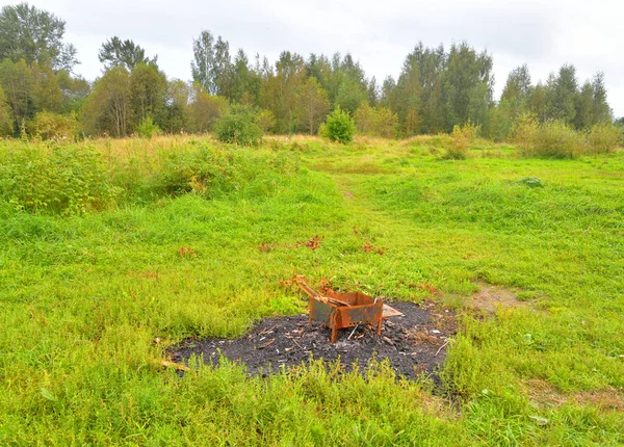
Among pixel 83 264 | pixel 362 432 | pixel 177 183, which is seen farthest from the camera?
pixel 177 183

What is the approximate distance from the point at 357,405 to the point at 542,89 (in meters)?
51.7

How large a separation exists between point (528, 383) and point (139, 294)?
3.83 m

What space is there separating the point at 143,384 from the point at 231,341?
0.94 meters

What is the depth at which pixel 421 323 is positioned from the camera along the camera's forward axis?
13.6 feet

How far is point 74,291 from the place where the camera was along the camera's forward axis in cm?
446

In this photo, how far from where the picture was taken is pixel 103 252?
571 centimetres

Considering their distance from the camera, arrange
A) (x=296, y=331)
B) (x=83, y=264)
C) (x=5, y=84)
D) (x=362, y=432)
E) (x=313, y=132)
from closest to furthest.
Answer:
1. (x=362, y=432)
2. (x=296, y=331)
3. (x=83, y=264)
4. (x=5, y=84)
5. (x=313, y=132)

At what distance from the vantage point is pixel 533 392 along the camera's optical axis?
302 cm

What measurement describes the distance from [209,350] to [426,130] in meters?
44.6

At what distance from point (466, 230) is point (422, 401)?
223 inches

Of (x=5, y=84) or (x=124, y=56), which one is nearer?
(x=5, y=84)

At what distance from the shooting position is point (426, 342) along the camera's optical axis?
12.3ft

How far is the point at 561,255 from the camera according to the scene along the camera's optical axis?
6.17 m

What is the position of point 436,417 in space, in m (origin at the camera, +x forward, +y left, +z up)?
(2.68, -0.83, -1.30)

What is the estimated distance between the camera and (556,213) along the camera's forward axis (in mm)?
8000

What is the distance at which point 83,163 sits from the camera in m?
7.72

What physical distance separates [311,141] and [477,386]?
21759 mm

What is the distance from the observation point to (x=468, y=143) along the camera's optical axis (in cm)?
2166

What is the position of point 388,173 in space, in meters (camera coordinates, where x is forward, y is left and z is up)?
(15.63, -2.98, 1.97)

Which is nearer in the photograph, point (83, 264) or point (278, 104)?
point (83, 264)

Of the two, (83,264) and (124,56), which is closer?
(83,264)

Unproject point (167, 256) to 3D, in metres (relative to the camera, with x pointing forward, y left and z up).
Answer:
(5.82, 2.09, -0.48)
